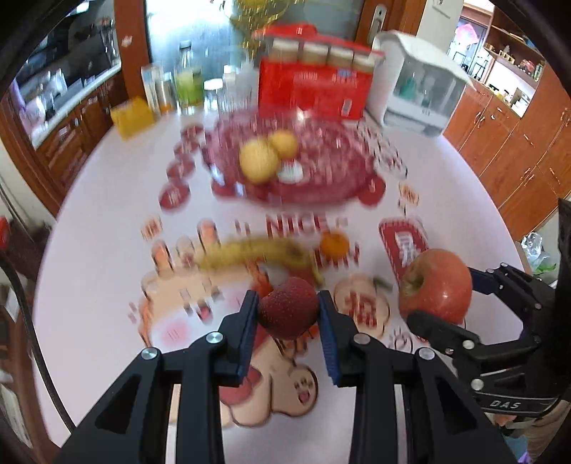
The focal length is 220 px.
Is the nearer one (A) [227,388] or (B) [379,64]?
(A) [227,388]

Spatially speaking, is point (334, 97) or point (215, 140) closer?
point (215, 140)

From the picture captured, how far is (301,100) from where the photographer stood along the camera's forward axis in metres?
0.415

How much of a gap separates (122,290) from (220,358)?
9.93 inches

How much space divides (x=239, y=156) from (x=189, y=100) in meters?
0.310

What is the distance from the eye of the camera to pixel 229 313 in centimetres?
23.9

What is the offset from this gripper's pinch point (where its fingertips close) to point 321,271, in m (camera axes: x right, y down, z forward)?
(0.049, 0.003, 0.147)

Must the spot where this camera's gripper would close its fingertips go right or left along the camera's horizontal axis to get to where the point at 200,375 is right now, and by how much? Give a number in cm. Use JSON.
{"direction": "left", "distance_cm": 2.7}

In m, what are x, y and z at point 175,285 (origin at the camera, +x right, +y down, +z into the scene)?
(-0.135, 0.054, 0.247)

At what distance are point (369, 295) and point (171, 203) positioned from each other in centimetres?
31.9

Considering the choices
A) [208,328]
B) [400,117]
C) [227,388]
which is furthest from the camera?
[400,117]

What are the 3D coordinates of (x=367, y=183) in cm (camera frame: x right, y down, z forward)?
(11.2, -7.8, 27.4)

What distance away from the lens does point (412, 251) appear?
309 millimetres

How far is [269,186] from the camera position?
1.091 ft

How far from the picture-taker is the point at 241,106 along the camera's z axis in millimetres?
425

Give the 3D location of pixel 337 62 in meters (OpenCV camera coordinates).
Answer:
(0.117, -0.392, 0.350)

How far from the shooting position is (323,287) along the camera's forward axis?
0.266m

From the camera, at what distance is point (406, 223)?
33.6 cm

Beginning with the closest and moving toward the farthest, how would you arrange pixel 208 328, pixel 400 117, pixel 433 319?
pixel 433 319 < pixel 208 328 < pixel 400 117

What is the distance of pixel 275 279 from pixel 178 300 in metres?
0.123

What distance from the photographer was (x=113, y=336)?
0.199 meters

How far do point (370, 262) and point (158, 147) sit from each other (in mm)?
459

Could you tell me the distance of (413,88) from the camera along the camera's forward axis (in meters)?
0.400

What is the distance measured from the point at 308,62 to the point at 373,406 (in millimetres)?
512

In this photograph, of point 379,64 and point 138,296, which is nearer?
point 138,296

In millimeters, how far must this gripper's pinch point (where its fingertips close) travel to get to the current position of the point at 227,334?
53

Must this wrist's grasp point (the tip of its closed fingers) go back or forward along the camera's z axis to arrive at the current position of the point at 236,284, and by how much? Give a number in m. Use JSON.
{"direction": "forward", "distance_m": 0.127}
